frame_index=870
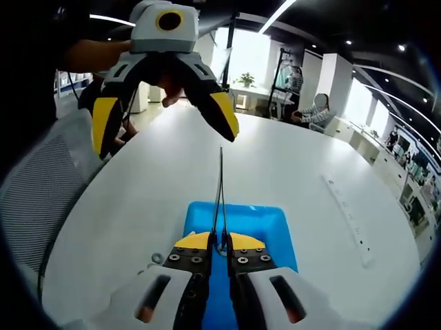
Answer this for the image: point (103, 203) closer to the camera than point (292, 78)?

yes

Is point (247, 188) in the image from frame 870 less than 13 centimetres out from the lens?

no

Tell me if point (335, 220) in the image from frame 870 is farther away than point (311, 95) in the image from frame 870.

no

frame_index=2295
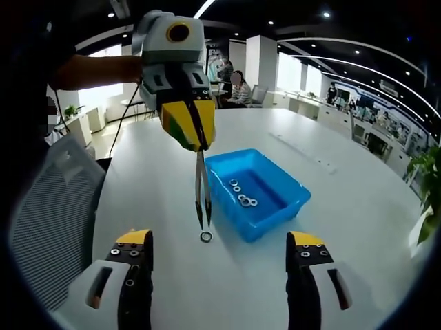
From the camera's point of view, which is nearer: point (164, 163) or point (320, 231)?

point (320, 231)

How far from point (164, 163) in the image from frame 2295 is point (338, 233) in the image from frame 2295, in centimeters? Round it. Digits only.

42

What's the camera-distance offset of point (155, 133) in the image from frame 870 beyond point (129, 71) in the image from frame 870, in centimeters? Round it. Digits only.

33

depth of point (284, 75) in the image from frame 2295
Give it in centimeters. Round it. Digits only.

382

